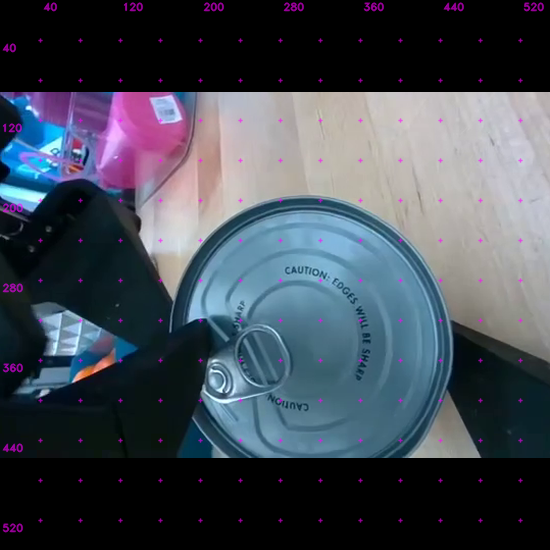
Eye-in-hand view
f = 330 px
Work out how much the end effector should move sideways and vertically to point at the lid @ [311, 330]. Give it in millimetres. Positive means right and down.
(-2, -9)
